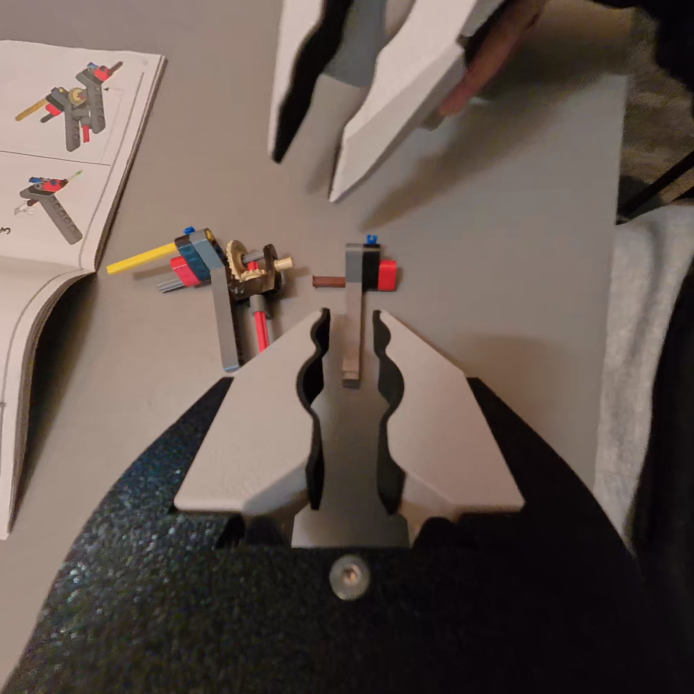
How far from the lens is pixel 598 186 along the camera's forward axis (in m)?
0.174

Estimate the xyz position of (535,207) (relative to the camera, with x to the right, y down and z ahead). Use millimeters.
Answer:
(99, -73, 173)

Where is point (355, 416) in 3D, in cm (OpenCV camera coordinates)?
(0.4, 3.3, 15.7)

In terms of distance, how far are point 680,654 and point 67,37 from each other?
0.485 meters

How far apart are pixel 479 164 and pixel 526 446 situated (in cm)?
16.3

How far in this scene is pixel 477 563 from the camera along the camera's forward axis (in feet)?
0.167

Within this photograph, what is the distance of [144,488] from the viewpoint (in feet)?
0.219

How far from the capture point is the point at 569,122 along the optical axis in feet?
0.598

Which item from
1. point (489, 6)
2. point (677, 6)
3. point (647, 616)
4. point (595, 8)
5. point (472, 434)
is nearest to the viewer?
point (647, 616)

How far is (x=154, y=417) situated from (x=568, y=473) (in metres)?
0.166

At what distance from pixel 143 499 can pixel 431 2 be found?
15.7 cm

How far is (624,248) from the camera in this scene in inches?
9.15

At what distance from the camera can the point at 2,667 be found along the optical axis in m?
0.141

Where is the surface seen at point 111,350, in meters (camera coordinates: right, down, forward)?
(-0.117, 0.002, 0.167)

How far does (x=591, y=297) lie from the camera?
0.163 metres

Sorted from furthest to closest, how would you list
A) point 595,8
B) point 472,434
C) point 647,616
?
1. point 595,8
2. point 472,434
3. point 647,616

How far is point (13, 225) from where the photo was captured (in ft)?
0.584

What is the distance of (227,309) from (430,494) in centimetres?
12.5

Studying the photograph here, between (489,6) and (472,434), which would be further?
(489,6)

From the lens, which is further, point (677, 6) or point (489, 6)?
point (677, 6)

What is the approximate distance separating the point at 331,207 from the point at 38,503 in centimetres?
19.9

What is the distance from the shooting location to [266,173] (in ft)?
0.603
